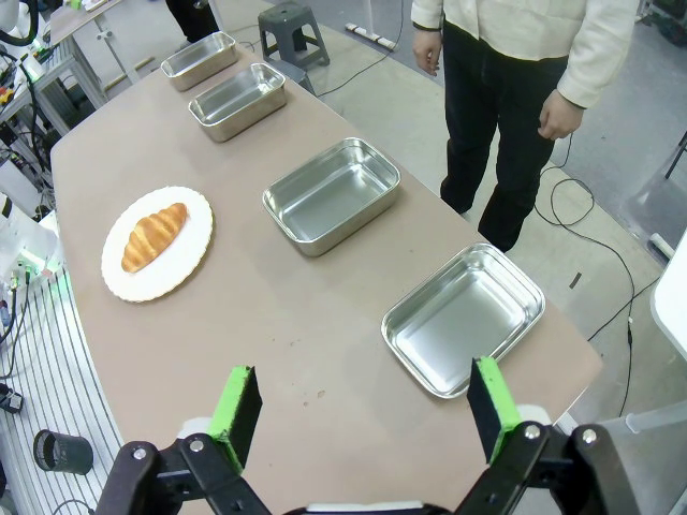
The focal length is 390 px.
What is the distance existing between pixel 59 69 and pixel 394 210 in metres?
1.44

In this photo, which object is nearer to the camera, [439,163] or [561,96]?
[561,96]

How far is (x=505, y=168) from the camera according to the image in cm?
104.2

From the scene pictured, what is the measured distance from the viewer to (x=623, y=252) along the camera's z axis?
55.72 inches

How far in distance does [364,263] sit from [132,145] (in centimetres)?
61.1

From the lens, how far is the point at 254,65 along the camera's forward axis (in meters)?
0.73

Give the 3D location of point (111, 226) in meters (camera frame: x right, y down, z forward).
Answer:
(-0.447, -0.074, 0.649)

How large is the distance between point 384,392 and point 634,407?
51.80 inches

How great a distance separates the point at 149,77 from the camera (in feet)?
2.94

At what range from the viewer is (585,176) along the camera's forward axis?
1626 millimetres

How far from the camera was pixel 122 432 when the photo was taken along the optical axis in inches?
18.34

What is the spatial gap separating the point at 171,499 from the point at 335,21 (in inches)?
127.40

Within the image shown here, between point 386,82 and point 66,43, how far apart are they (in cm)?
179.9

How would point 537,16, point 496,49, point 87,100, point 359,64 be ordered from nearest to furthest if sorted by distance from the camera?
point 537,16 → point 496,49 → point 87,100 → point 359,64

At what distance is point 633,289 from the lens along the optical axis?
133.4 centimetres

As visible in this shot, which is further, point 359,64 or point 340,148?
point 359,64

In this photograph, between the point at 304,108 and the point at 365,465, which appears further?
the point at 304,108

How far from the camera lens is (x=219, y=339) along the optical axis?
0.52m

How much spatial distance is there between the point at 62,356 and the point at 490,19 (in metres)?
1.18

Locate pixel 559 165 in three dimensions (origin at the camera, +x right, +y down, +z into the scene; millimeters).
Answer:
(1069, -496, 1676)

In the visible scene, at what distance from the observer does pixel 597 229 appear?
58.65 inches

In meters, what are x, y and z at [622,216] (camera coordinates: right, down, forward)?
(1.316, -0.234, 1.496)

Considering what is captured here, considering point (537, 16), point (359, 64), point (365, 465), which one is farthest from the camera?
point (359, 64)
